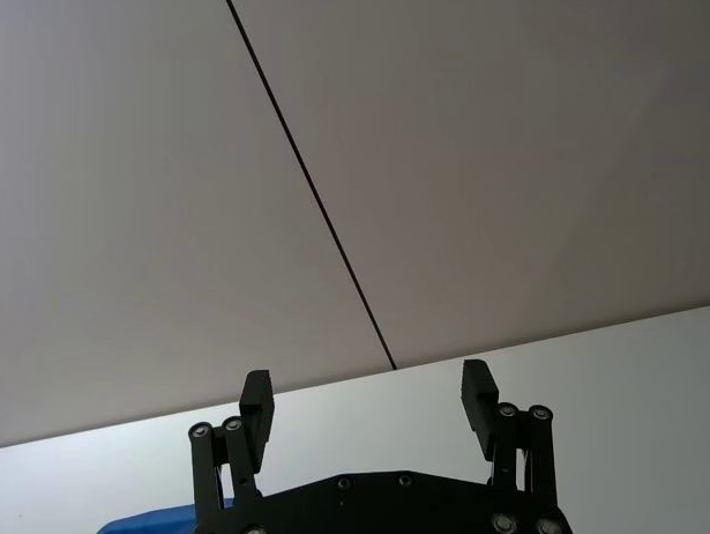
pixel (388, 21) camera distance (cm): 38
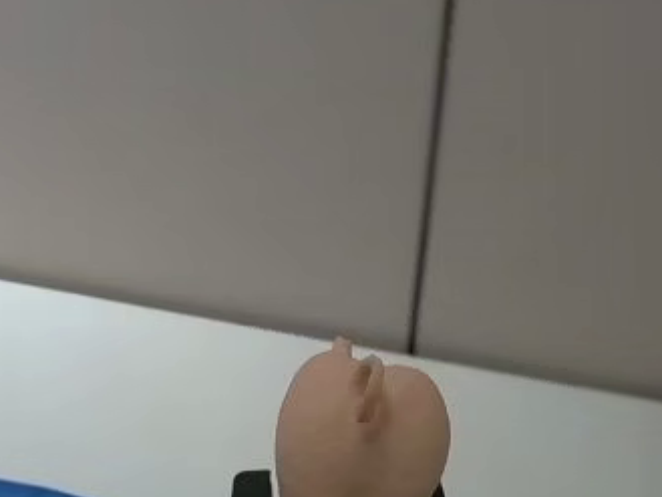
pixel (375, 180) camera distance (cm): 44
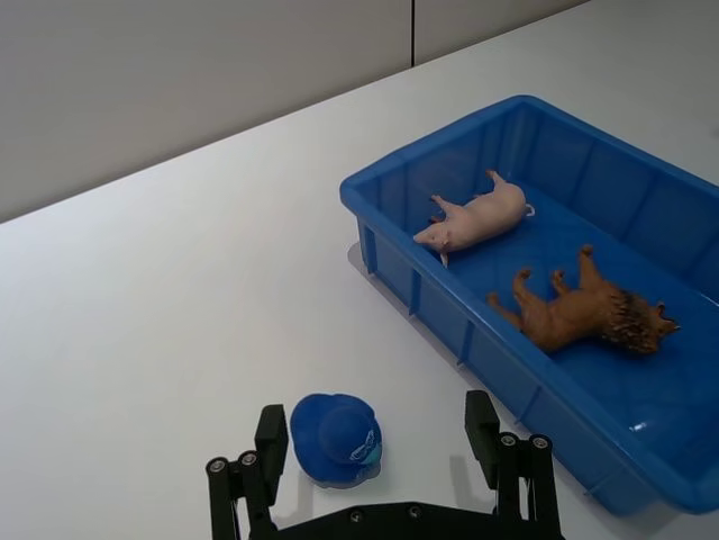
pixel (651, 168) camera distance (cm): 28
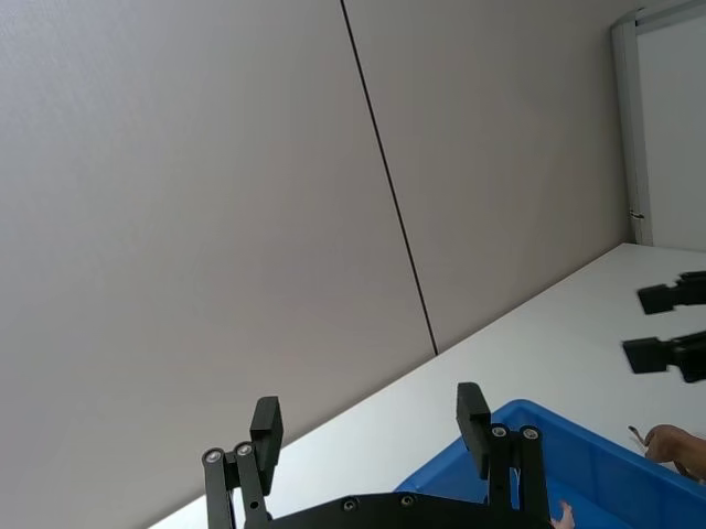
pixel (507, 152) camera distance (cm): 62
